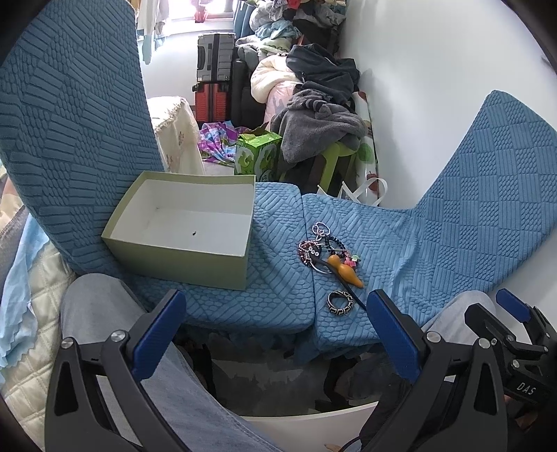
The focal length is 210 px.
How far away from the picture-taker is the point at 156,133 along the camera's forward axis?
0.462 meters

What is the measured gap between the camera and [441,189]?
17.06 inches

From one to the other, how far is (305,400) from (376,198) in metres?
0.824

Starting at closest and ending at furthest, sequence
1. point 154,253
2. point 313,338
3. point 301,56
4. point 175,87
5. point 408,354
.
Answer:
point 408,354 < point 154,253 < point 313,338 < point 301,56 < point 175,87

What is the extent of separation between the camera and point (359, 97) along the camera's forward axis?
826mm

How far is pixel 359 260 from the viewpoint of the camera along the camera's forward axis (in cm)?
39.7

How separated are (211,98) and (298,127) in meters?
0.936

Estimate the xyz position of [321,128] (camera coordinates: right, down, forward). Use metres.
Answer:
(0.156, -0.350, 0.667)

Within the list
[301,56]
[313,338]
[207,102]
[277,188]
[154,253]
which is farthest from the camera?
[207,102]

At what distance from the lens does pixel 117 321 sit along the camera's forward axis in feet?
0.545

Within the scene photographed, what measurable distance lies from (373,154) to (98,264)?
98.8 cm

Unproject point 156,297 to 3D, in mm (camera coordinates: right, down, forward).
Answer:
(-195, 112, 301)

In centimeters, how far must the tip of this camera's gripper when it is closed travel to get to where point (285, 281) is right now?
23.4

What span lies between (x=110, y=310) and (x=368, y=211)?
22.40 inches

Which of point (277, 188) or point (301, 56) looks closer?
point (277, 188)

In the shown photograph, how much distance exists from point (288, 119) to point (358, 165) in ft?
1.173

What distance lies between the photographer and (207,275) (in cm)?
30.1

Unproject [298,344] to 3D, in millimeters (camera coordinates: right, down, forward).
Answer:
(48, 236, 395)

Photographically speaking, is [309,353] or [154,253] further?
[309,353]

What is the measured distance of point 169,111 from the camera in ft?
1.809

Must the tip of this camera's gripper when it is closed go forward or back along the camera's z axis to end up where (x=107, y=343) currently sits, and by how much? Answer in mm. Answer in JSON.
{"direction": "back", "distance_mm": 77}

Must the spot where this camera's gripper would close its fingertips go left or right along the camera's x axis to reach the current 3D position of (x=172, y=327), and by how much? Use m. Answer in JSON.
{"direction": "left", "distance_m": 0.050}

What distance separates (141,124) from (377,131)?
90.2 centimetres

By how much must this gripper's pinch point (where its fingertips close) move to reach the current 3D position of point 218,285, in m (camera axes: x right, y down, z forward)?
(-0.090, 0.053, 0.192)

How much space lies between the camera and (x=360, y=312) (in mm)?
335

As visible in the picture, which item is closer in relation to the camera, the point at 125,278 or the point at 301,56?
the point at 125,278

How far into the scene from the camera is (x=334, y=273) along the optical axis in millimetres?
371
